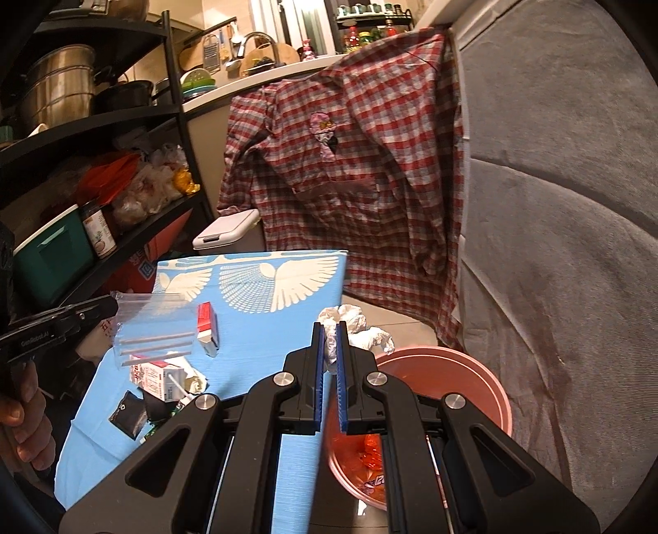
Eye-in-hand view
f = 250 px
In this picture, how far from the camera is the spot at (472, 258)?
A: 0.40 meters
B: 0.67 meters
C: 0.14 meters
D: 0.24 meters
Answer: A
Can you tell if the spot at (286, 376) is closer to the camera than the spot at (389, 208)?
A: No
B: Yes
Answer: B
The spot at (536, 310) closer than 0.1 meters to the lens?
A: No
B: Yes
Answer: A
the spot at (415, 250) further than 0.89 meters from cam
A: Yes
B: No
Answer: B
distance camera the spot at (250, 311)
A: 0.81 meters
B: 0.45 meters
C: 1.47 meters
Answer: B
